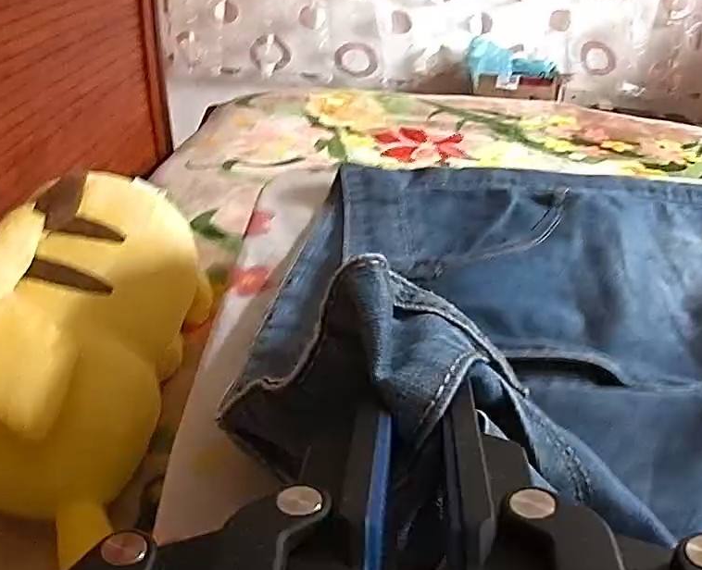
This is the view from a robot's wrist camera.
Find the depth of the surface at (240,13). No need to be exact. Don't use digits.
seventy-five inches
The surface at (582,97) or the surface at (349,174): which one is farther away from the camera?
the surface at (582,97)
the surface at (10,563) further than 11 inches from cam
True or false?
true
